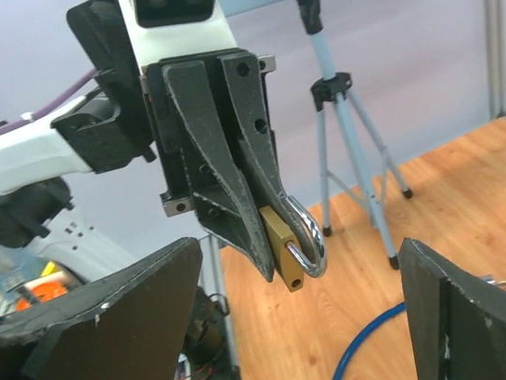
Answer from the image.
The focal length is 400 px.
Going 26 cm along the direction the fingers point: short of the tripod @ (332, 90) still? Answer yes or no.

Yes

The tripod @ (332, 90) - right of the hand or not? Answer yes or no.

Yes

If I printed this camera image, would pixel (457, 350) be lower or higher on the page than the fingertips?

Lower

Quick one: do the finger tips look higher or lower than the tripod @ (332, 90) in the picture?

Lower

